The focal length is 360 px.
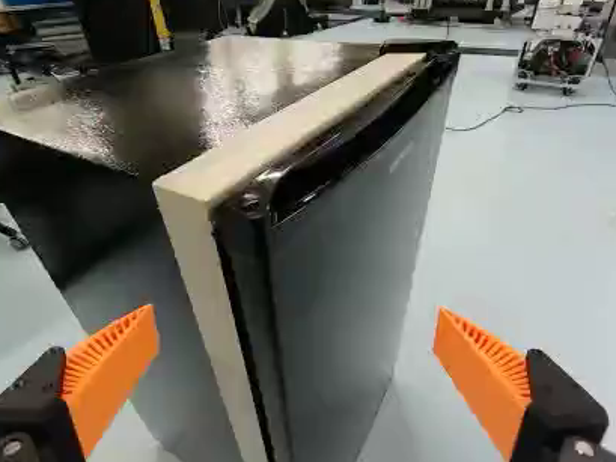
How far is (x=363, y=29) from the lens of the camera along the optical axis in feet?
17.35

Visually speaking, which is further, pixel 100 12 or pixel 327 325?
pixel 100 12

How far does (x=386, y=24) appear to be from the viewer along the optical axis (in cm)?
554.9

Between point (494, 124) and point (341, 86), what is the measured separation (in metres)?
2.38

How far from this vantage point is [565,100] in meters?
2.72

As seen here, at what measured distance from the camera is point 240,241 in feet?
0.70

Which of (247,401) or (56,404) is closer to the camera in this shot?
(56,404)

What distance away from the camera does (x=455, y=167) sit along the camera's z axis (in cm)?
192.5

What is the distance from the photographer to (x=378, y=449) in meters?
0.82

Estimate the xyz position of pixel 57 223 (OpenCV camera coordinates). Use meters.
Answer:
(-0.257, -0.007, 0.360)

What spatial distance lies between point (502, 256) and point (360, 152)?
4.140 feet

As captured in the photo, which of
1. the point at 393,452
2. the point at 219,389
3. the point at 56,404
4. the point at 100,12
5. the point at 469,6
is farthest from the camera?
the point at 469,6

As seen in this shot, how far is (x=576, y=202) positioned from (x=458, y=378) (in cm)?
186.1

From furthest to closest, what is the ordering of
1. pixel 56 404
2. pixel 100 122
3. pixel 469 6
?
pixel 469 6 > pixel 100 122 > pixel 56 404

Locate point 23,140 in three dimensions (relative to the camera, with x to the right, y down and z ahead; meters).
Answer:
(-0.246, -0.078, 0.302)

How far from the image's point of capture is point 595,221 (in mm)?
1509

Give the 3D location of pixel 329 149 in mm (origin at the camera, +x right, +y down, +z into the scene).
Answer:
(16, -61, 272)

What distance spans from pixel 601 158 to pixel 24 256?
2798 mm

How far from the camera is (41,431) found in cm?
10.2

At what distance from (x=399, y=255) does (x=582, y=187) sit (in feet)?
5.51

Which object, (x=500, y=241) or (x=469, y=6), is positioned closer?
(x=500, y=241)

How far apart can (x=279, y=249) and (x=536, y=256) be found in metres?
1.42

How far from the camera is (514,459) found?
0.389 feet
